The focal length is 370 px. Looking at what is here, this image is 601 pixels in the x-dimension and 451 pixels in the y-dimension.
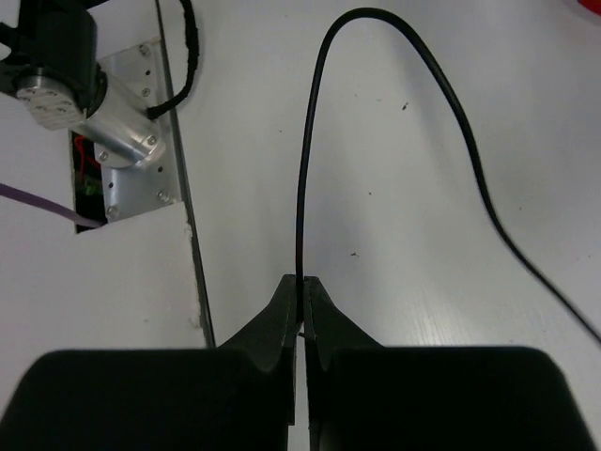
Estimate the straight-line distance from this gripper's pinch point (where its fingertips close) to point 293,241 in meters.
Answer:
0.201

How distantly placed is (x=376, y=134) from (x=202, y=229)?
19.4cm

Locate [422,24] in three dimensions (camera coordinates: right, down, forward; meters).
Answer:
(0.114, -0.204, 0.363)

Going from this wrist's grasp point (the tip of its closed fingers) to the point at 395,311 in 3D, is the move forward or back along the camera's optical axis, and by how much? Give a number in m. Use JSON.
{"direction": "forward", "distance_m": 0.169}

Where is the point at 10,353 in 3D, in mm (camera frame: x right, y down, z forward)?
(-313, 131, 386)

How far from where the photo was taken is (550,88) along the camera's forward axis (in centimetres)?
32.5

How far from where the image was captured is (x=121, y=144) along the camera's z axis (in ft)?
1.193

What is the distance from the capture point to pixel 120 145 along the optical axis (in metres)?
0.364

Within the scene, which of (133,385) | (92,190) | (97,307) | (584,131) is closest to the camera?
(133,385)

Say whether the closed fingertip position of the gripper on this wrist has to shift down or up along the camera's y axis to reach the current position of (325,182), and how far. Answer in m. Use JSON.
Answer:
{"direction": "up", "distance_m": 0.067}

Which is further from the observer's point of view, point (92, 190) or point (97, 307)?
point (92, 190)

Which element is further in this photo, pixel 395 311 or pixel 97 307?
pixel 97 307

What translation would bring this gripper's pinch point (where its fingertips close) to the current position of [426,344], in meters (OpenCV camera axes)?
(0.103, 0.074, 0.158)

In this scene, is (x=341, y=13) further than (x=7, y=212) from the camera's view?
No

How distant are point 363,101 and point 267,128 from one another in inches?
3.94

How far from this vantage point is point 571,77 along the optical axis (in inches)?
12.74

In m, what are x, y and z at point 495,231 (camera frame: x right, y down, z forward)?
(0.160, 0.001, 0.313)

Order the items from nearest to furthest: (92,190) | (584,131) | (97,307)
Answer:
(584,131), (97,307), (92,190)

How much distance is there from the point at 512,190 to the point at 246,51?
0.304 meters

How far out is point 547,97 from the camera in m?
0.325

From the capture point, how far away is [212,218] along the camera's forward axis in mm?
371

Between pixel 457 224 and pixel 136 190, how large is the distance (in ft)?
1.044

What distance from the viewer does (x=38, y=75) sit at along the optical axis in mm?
260

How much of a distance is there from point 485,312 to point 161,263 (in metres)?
0.302

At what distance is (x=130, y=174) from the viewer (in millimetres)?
389

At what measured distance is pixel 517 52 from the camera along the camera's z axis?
1.108ft

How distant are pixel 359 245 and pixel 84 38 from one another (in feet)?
0.911
